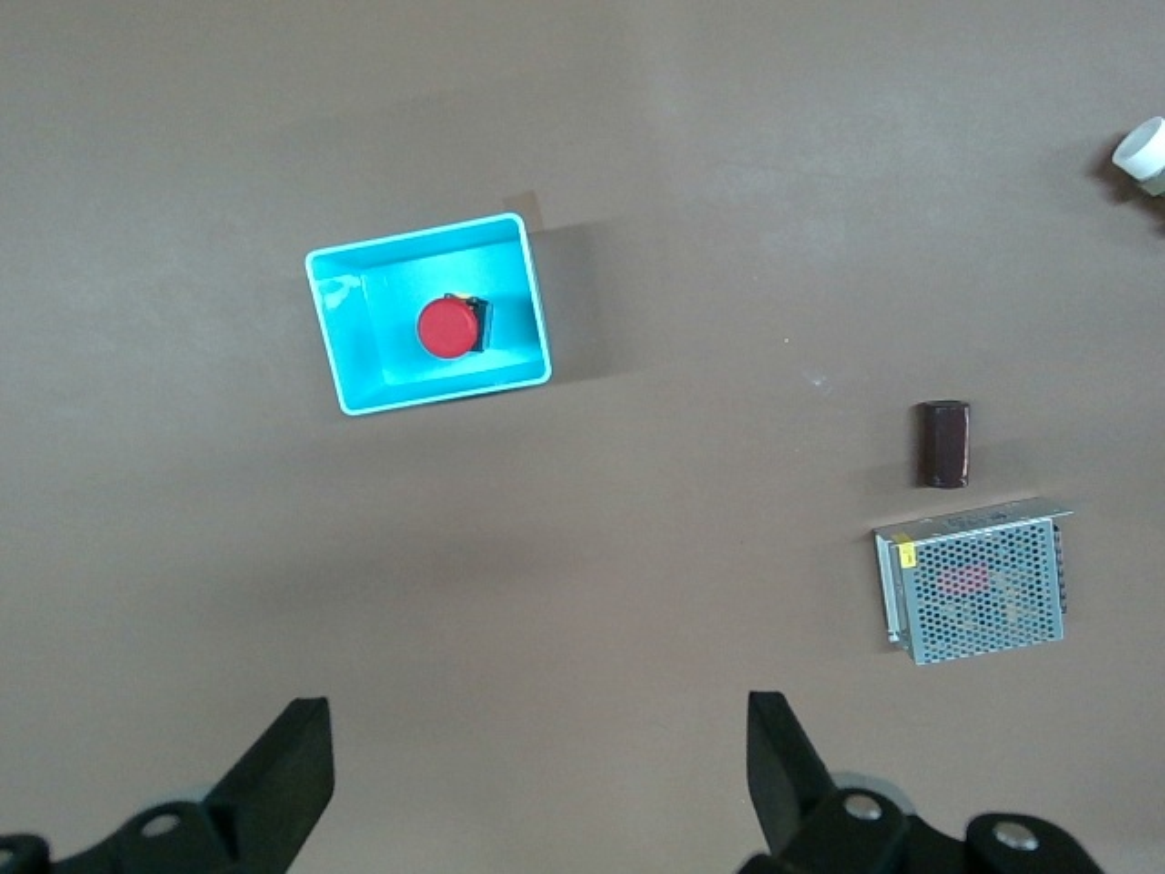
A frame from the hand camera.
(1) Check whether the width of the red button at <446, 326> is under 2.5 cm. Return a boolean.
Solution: False
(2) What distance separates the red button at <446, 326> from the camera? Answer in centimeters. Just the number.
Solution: 44.7
